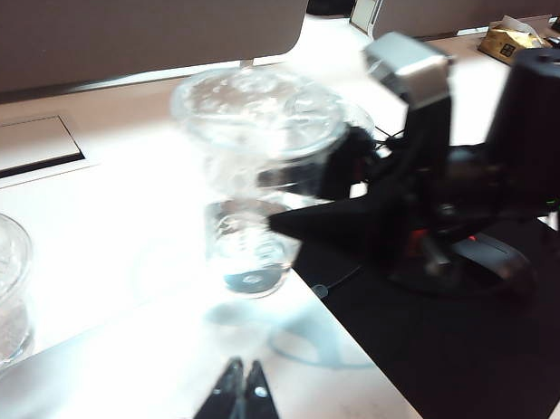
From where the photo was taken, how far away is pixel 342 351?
1.162ft

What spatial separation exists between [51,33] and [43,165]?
0.16 metres

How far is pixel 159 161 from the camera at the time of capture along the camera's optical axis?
0.51m

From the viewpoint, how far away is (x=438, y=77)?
0.23 m

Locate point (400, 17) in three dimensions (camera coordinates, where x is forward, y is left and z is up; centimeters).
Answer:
(90.7, -26.4, 42.3)

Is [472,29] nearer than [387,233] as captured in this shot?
No

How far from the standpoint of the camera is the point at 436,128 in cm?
24.4

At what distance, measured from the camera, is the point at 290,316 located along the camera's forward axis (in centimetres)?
36.8

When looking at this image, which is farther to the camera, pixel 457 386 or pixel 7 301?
pixel 457 386

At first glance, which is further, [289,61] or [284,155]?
[289,61]

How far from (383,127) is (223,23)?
0.30m

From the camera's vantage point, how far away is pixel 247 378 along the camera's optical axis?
31.7 centimetres

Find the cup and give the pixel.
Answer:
(261, 128)

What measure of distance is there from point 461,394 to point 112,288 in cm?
31.9

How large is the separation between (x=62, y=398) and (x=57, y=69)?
41.6 centimetres

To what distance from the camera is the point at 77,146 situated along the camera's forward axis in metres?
0.50

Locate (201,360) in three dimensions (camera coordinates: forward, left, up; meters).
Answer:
(0.324, 0.061, -0.119)

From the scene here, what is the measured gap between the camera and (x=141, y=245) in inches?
16.27
